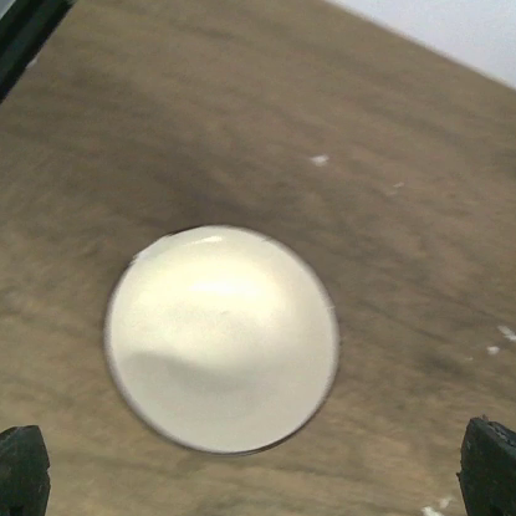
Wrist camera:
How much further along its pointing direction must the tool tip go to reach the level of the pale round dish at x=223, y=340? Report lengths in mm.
It's 172 millimeters.
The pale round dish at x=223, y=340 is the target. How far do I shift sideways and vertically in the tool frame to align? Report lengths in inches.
Shift 0.7 inches left and 3.3 inches down.
